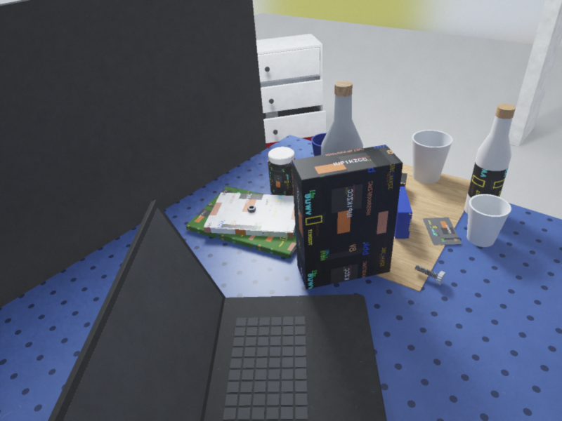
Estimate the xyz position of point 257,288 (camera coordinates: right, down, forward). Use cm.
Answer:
(-4.2, 14.0, 76.3)

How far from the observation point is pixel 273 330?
0.672 m

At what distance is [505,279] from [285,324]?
1.293 feet

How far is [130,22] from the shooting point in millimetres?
885

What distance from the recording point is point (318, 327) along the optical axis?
672 millimetres

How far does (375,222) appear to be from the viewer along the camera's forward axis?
2.279 feet

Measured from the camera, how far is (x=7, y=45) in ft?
2.405

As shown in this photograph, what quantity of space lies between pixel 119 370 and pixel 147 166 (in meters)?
0.677

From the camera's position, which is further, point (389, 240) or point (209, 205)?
point (209, 205)

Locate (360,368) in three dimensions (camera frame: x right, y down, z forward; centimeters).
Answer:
(11.4, 22.6, 60.9)

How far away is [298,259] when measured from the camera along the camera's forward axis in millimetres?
768

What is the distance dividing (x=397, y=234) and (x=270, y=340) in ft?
1.120

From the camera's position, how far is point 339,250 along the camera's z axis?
71.3 cm

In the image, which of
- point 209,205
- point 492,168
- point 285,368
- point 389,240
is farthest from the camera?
point 209,205

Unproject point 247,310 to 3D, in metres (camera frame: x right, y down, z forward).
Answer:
(-0.055, 0.166, 0.709)

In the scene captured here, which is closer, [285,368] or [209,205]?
[285,368]

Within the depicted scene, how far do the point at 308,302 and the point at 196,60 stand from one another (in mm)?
667

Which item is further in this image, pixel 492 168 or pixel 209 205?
pixel 209 205

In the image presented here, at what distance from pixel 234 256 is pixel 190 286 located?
0.209 meters

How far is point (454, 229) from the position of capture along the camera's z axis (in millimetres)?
855

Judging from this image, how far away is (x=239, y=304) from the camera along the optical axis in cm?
72.1

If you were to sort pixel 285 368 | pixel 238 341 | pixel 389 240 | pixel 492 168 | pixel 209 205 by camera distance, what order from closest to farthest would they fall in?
pixel 285 368 → pixel 238 341 → pixel 389 240 → pixel 492 168 → pixel 209 205

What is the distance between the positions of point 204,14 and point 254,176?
40.4cm
